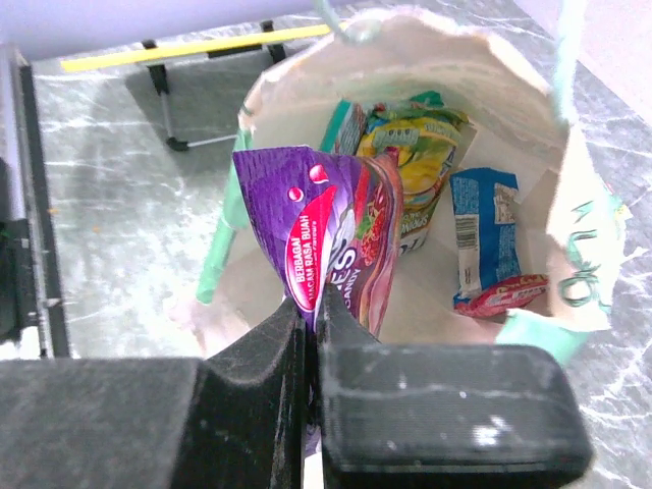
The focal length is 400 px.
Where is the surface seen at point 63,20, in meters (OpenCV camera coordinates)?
(-0.339, -0.277, 0.497)

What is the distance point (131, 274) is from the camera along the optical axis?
1.183 feet

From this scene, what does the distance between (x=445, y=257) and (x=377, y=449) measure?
0.363 metres

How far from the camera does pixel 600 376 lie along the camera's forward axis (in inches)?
13.65

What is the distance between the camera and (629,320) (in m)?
0.376

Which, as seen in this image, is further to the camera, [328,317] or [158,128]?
[158,128]

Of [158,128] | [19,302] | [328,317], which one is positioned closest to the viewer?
[328,317]

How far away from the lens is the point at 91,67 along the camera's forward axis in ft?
0.978

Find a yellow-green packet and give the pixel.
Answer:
(423,153)

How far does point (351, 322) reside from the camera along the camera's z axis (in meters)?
0.101

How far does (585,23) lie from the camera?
0.559 m

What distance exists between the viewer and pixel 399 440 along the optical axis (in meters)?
0.030

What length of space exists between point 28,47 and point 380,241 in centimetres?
59.0

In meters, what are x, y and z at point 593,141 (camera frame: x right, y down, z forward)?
(0.324, -0.125, 0.494)

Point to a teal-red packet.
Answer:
[347,129]

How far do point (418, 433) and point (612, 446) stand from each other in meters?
0.389

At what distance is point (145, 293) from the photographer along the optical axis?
35.2 cm

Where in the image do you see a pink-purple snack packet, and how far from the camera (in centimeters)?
(326,230), 11.4 centimeters

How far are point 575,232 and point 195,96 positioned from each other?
1.490ft

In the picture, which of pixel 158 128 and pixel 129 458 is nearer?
pixel 129 458
